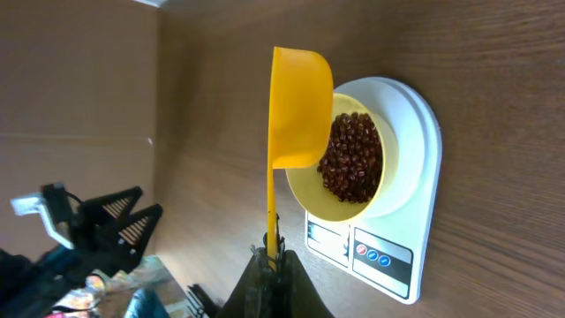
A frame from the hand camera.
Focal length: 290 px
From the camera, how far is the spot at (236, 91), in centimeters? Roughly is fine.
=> 55 cm
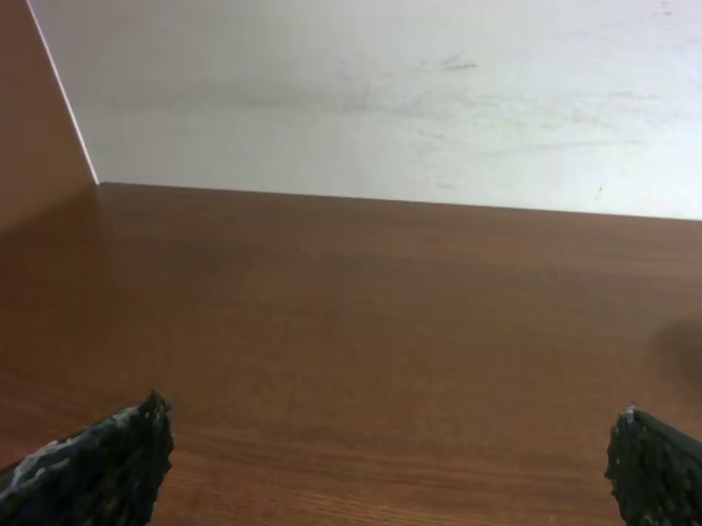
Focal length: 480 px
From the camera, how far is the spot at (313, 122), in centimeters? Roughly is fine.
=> 61 cm
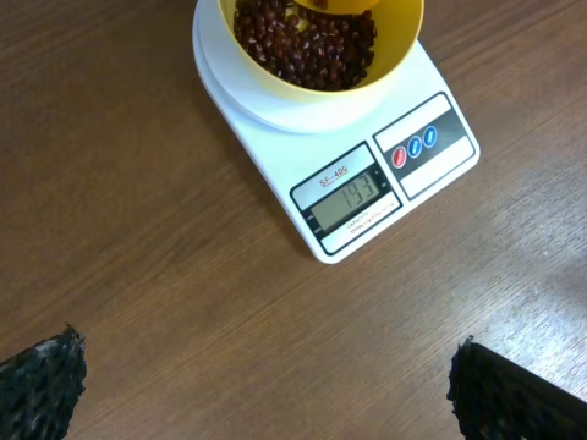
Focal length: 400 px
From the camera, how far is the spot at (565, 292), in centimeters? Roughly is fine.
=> 33 cm
